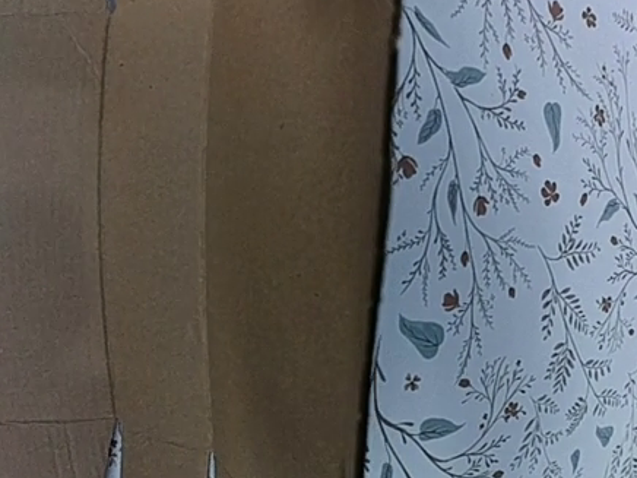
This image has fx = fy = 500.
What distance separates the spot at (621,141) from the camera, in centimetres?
About 32.1 centimetres
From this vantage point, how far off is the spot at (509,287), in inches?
About 11.1 inches
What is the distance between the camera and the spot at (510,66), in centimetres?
About 27.3 centimetres
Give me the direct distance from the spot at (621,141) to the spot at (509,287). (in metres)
About 0.157 metres
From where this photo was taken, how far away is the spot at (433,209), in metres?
About 0.257 metres
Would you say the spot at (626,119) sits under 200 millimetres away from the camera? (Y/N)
N
